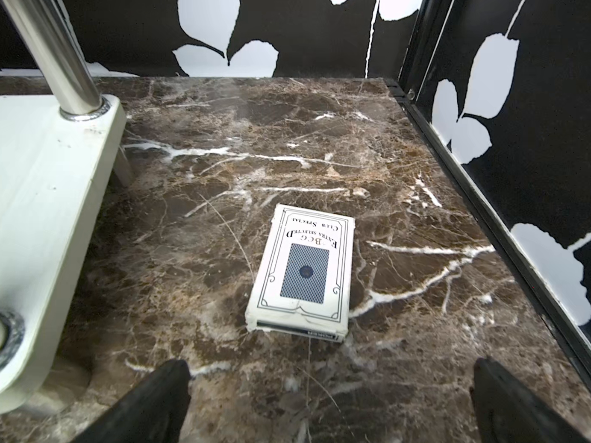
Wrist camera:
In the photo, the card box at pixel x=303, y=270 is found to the left of the gripper.
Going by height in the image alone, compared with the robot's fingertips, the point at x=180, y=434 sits lower.
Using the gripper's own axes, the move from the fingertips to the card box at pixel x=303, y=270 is 17 mm to the left, 40 mm down and 99 mm forward.
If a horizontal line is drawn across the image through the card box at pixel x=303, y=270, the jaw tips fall below it.
